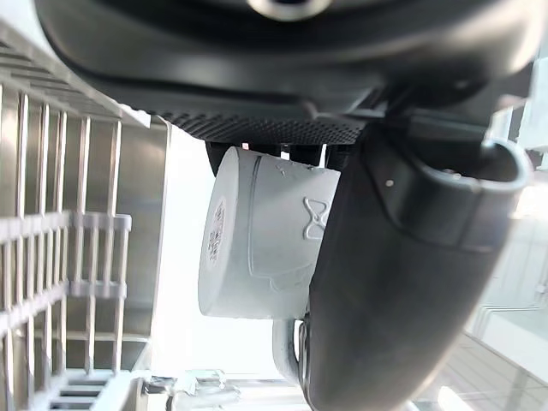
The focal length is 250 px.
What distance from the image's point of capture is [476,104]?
0.045m

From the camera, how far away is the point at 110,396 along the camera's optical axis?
0.300 meters

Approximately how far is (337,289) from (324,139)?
4.3 centimetres

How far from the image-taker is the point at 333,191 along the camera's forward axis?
0.298 feet

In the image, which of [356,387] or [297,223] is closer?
[356,387]

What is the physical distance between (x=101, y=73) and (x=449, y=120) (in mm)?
62

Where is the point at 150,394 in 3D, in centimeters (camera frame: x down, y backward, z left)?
(27.3, -39.1, 20.9)

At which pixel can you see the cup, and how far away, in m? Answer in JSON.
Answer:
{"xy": [256, 231], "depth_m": 0.082}

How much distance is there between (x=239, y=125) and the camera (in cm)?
7.1

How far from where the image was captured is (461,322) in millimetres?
54

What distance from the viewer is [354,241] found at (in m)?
0.054

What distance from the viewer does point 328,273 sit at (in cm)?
6.1

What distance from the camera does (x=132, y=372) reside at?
360 millimetres

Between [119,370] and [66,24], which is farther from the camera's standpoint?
[119,370]

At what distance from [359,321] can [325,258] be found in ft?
0.052

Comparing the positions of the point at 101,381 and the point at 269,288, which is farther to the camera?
the point at 101,381

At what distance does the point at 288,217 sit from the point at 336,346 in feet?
0.132

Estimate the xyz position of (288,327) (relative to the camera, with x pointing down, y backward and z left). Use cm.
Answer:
(3.9, -9.1, -0.1)
